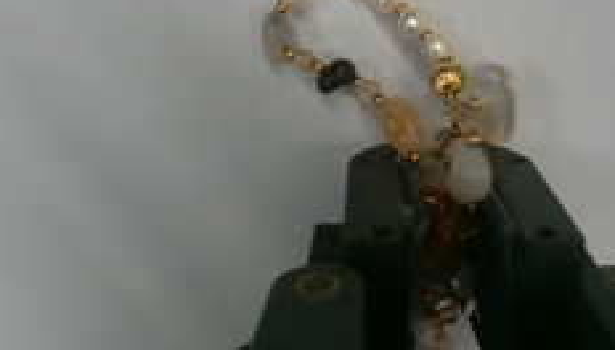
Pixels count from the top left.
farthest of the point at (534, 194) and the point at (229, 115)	the point at (229, 115)
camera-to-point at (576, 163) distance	10.4 centimeters
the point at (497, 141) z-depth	9.4 centimeters
